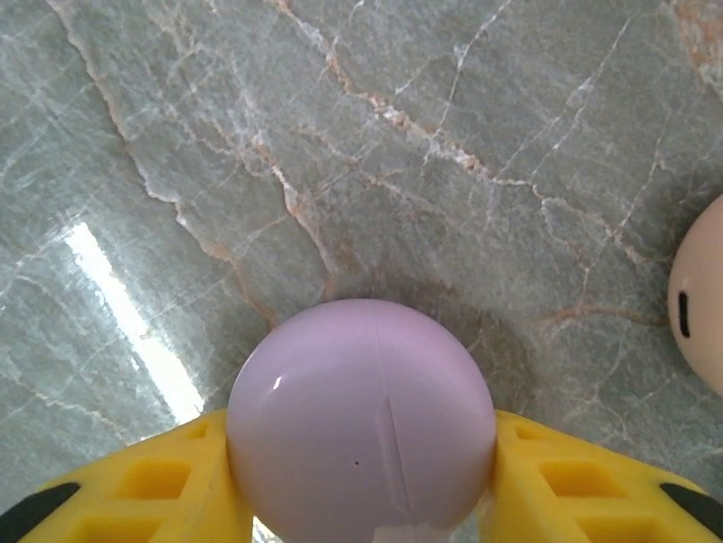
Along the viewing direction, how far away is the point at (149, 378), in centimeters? I'd say 9.4 cm.
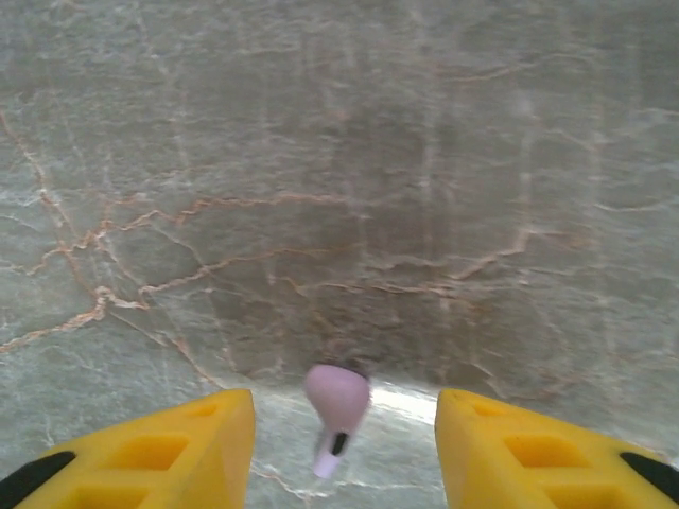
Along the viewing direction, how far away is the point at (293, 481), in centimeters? I'd say 11.4 cm.
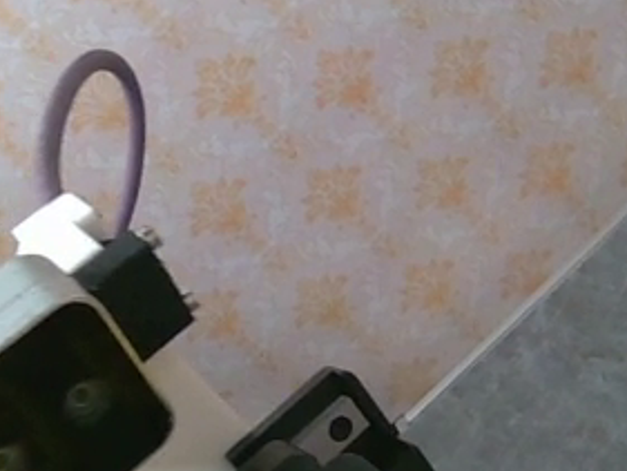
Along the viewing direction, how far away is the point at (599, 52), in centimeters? I'd say 73.2 cm.
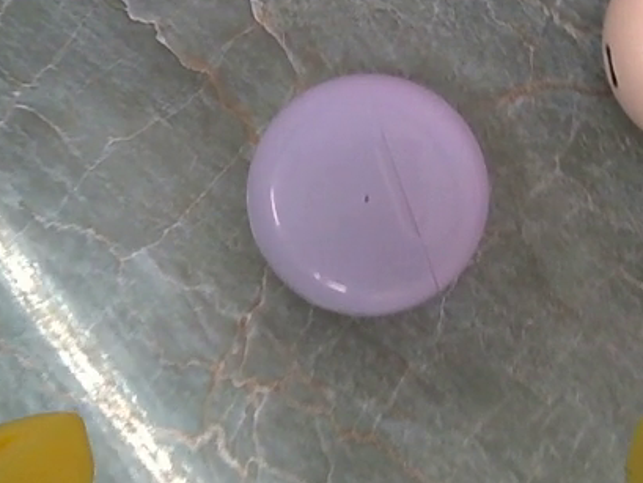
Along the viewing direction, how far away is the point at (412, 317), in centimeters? I'd say 14.2 cm.
